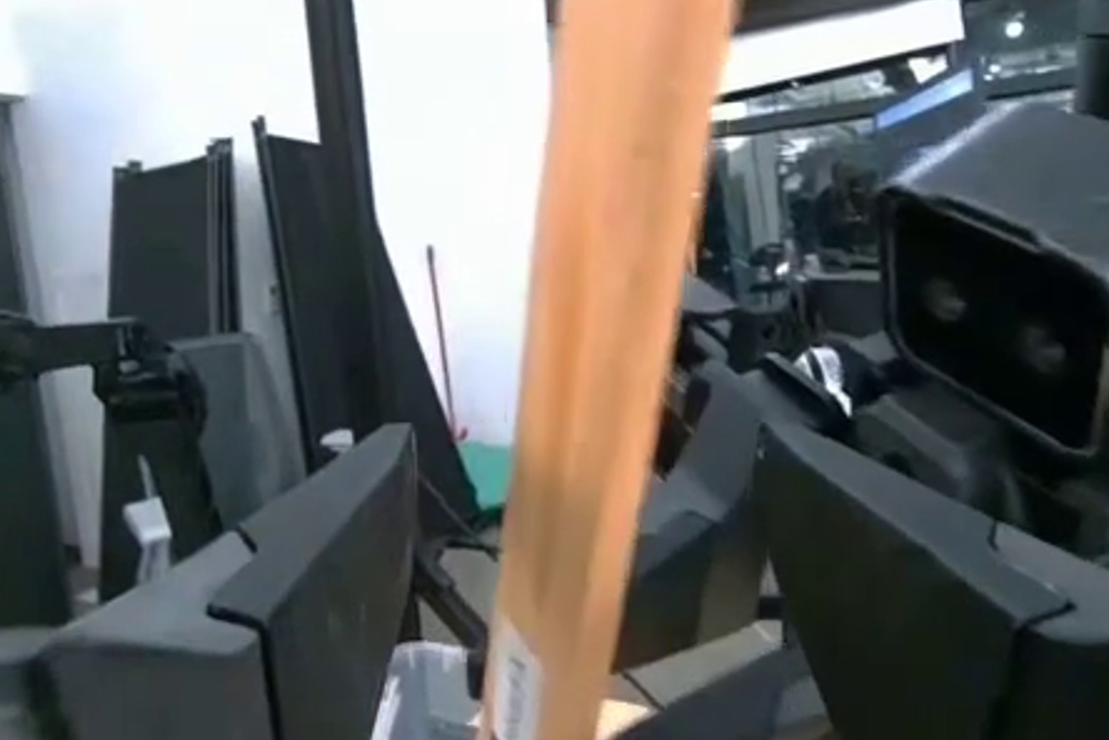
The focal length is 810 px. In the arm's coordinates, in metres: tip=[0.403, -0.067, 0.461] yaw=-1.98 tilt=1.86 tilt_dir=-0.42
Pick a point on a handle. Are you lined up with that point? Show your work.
Handle: pixel (620, 291)
Spot straight below the gripper: (610, 647)
Offset right in the picture ≈ 0.000 m
Offset up in the picture ≈ -0.024 m (measured in the arm's xy plane; from this camera angle, the point appears above the landing spot)
Picture right, in the arm's axes = (cos(yaw), sin(yaw)) = (cos(-1.98), sin(-1.98)) = (-0.398, -0.917)
Picture up, in the arm's axes = (-sin(yaw), cos(yaw)) = (0.917, -0.398)
Move = offset right × picture right + offset up × picture up = 0.000 × (-0.398, -0.917) + (-0.024) × (0.917, -0.398) = (-0.022, 0.010) m
New position = tip + move = (0.403, -0.067) + (-0.022, 0.010) = (0.381, -0.057) m
Distance to move = √((-0.022)² + 0.010²) = 0.024 m
Lined up (within 0.02 m)? 0.024 ≥ 0.02, so no
